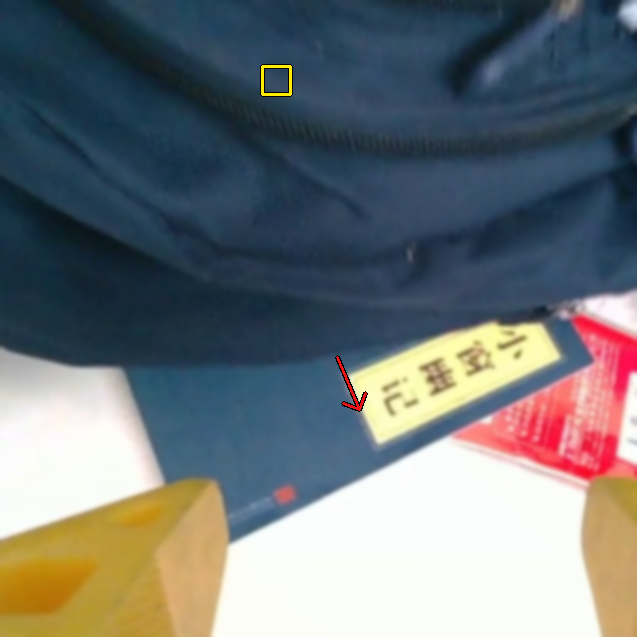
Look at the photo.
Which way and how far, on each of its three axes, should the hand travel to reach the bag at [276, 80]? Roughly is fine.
3 cm left, 5 cm up, 7 cm forward
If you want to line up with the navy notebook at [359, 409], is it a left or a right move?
left
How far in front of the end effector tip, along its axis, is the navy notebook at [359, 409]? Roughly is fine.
15 cm
